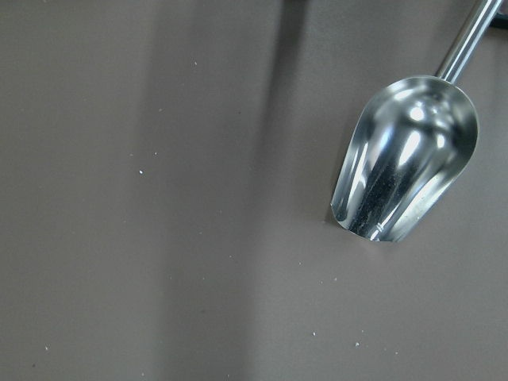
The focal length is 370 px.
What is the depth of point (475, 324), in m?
0.333
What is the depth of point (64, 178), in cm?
36.0
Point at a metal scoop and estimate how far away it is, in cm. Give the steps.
Location: (405, 159)
Edge pixels: (388, 85), (471, 156)
Apparent size = sqrt((471 - 388)^2 + (156 - 85)^2) = 109 px
Real size: about 9.0 cm
Distance = focal length * real size / apparent size = 370 * 9.0 / 109 = 30.6 cm
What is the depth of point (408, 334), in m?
0.337
